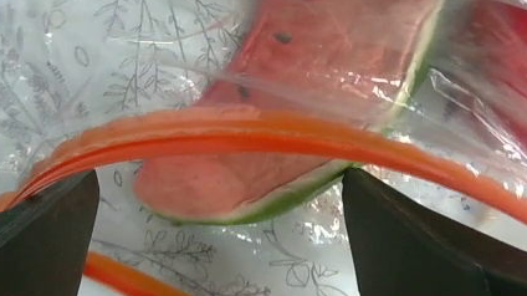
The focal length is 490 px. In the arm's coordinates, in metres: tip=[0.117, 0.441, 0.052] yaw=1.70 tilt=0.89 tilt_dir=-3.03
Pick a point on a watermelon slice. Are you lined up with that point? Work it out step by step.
Watermelon slice: pixel (339, 34)
Where the gripper would land, going straight down: (217, 173)
Offset right in the picture ~ 0.043 m
Offset up in the picture ~ 0.050 m
Picture right, in the arm's axes = (cos(yaw), sin(yaw)) = (cos(1.70), sin(1.70)) = (-0.129, 0.992)
Picture up, in the arm's axes = (-sin(yaw), cos(yaw)) = (-0.992, -0.129)
Move = offset right * picture right + offset up * picture up = 0.043 * (-0.129, 0.992) + 0.050 * (-0.992, -0.129) = (-0.055, 0.036) m
Target = tip + move = (0.117, 0.441) + (-0.055, 0.036) = (0.062, 0.477) m
Length of the move = sqrt((-0.055)**2 + 0.036**2) = 0.066 m
Lined up (within 0.02 m)? 0.066 >= 0.02, so no
